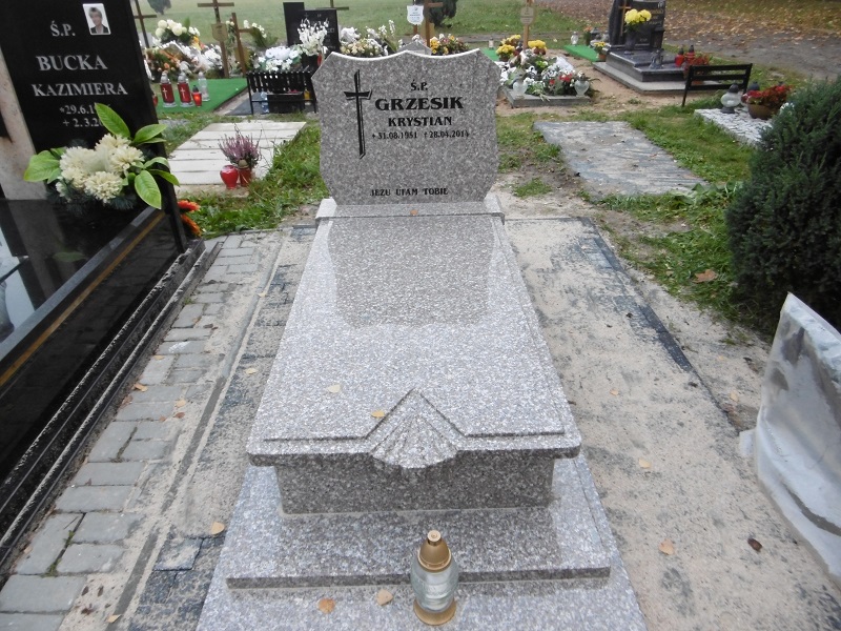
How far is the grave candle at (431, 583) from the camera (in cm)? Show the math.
Opposite edges: (434, 529), (434, 625)
Physical size ≈ 21.0 cm
Size in the image = 625 − 529 = 96 px
Focal length ≈ 580 px
Depth = focal length × physical size ÷ size in the image = 580 × 21.0 ÷ 96 = 126.9 cm
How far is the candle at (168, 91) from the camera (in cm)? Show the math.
Opposite edges: (163, 72), (170, 106)
Physical size ≈ 38.5 cm
Size in the image = √((170 − 163)² + (106 − 72)²) = 35 px
Depth = focal length × physical size ÷ size in the image = 580 × 38.5 ÷ 35 = 638.0 cm
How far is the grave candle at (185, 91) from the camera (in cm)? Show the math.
Opposite edges: (180, 72), (187, 106)
Physical size ≈ 38.3 cm
Size in the image = √((187 − 180)² + (106 − 72)²) = 35 px
Depth = focal length × physical size ÷ size in the image = 580 × 38.3 ÷ 35 = 634.7 cm
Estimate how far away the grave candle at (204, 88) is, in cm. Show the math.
Opposite edges: (200, 71), (205, 101)
Physical size ≈ 34.7 cm
Size in the image = √((205 − 200)² + (101 − 71)²) = 30 px
Depth = focal length × physical size ÷ size in the image = 580 × 34.7 ÷ 30 = 670.9 cm
